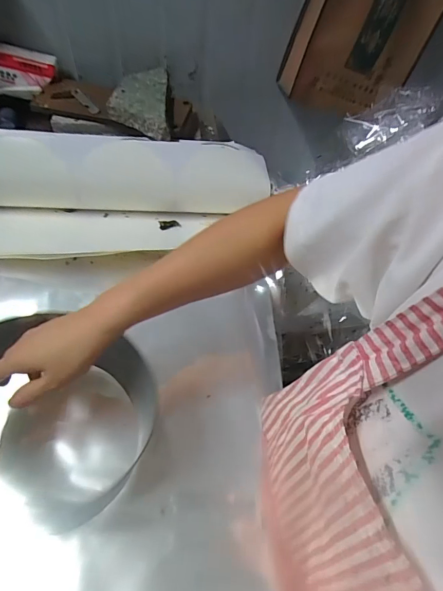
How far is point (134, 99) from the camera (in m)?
0.719
